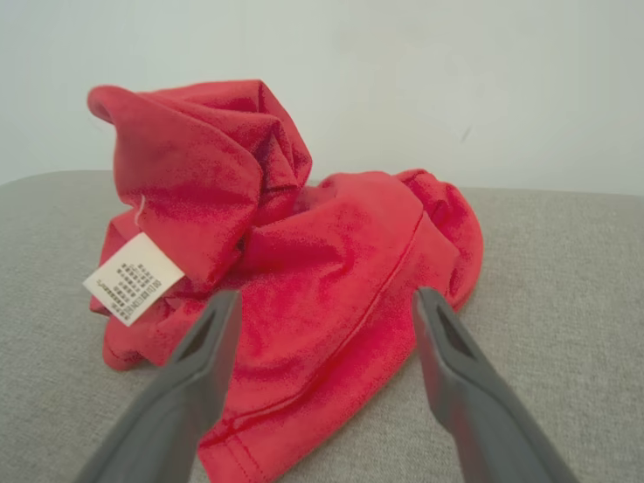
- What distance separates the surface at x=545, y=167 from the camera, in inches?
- Roughly 19.0 inches from the viewpoint.
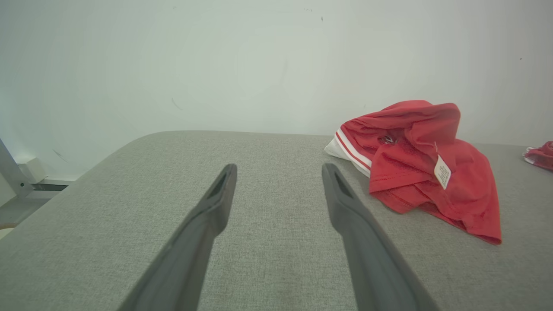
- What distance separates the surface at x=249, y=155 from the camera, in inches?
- Roughly 14.6 inches from the viewpoint.
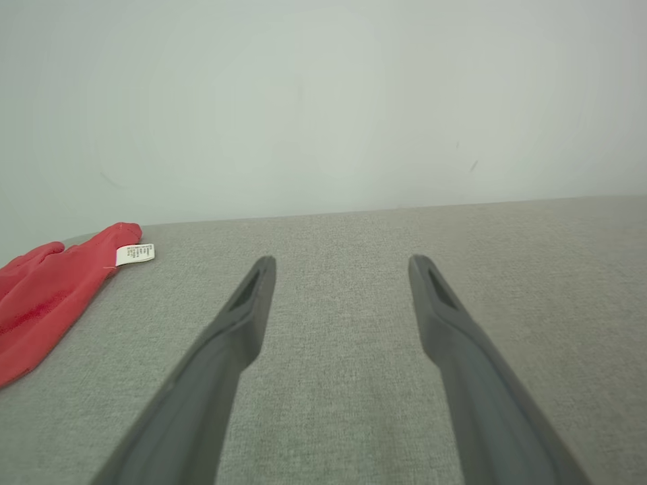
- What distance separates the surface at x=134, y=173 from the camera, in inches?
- Roughly 20.4 inches from the viewpoint.
